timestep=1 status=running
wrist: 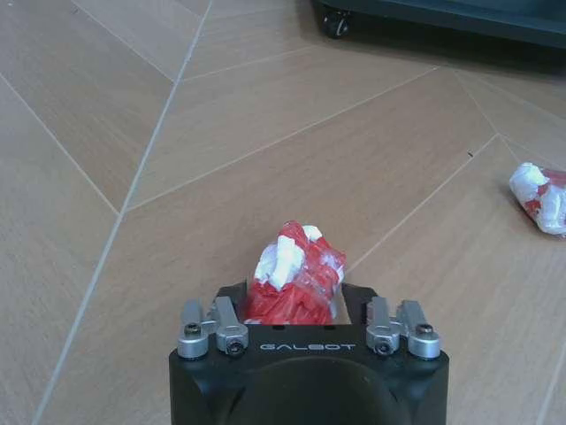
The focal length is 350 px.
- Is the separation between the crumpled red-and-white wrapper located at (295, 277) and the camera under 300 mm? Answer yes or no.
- yes
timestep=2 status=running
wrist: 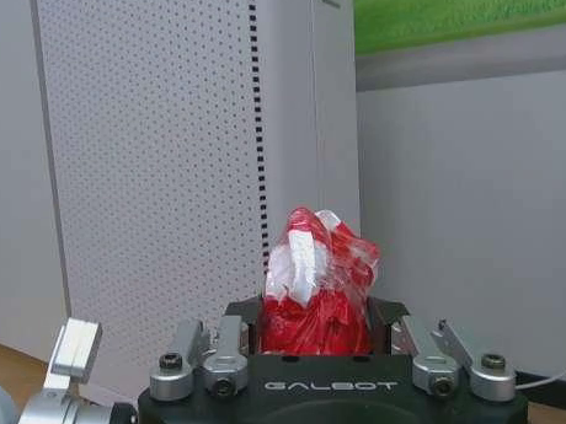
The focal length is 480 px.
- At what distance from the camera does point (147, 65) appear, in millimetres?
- 778 mm
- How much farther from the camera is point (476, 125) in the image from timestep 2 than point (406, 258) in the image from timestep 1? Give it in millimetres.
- 722 mm
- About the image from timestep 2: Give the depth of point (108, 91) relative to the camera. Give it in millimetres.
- 844 mm
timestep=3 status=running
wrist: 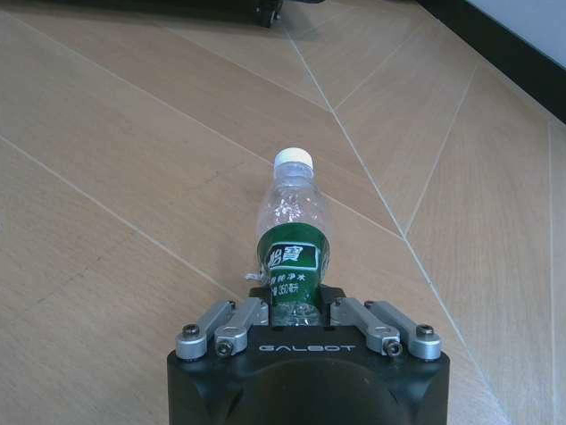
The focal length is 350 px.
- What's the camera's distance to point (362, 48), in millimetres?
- 596 mm
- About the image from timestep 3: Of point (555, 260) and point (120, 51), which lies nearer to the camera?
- point (555, 260)
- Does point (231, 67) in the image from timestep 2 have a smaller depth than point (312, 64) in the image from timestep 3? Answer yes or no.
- no
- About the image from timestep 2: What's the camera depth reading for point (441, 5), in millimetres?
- 1004 mm
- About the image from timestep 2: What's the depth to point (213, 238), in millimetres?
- 756 mm
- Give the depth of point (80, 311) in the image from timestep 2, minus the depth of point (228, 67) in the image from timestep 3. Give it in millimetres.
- 543 mm
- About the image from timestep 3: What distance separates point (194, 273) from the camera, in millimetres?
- 257 mm
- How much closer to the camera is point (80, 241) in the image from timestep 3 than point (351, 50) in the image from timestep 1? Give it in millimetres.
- 282 mm
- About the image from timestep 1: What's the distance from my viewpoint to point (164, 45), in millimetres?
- 449 mm
